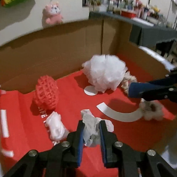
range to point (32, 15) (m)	0.717
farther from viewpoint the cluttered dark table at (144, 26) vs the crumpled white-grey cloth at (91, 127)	cluttered dark table
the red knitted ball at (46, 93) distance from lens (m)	0.179
